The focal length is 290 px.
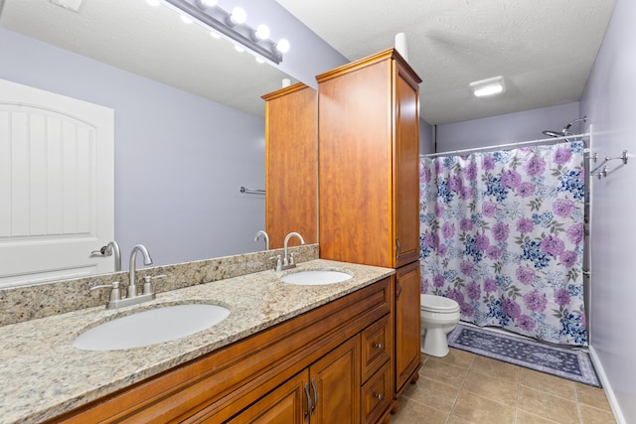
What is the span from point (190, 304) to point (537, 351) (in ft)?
9.06

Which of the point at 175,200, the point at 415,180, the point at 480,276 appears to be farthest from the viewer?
the point at 480,276

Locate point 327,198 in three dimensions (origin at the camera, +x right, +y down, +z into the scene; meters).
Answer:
(0.06, -0.09, 1.90)

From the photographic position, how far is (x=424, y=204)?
314 cm

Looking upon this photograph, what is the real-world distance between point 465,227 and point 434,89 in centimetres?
141

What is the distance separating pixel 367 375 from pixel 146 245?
1128 millimetres

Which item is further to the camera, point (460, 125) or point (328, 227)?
point (460, 125)

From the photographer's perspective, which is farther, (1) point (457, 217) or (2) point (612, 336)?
(1) point (457, 217)

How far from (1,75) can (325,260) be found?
1606 mm

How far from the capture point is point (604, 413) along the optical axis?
1.68m

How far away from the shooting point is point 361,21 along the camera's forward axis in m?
1.87

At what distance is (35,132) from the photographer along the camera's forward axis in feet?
2.91

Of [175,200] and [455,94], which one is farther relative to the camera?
[455,94]

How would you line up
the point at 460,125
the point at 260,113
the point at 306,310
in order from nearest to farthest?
the point at 306,310 → the point at 260,113 → the point at 460,125

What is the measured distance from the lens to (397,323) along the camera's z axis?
168 centimetres

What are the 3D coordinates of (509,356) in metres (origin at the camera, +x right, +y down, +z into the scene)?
(1.52, 1.15, 2.33)

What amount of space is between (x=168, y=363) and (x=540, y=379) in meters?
2.46

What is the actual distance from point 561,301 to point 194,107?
311 cm

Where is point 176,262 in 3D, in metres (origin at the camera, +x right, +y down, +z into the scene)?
(-0.59, 0.21, 1.23)

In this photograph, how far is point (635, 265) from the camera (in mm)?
1396

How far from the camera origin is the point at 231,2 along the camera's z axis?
1505 mm

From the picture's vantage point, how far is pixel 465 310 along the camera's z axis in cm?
296

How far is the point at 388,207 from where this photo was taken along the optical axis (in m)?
1.66
